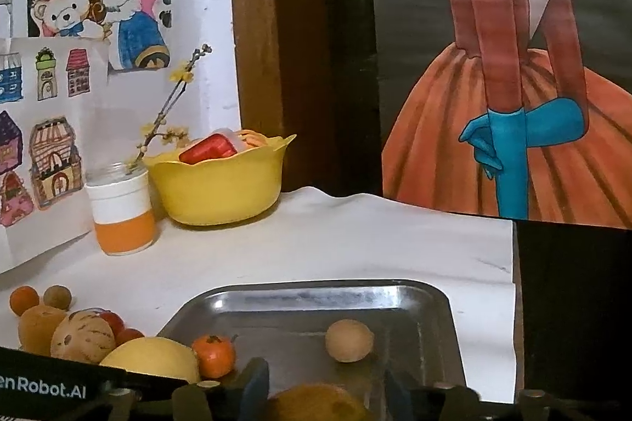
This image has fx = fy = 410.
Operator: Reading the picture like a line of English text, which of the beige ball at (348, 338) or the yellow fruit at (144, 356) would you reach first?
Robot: The yellow fruit
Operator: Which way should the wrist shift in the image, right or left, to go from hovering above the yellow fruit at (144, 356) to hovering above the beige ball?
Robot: Right
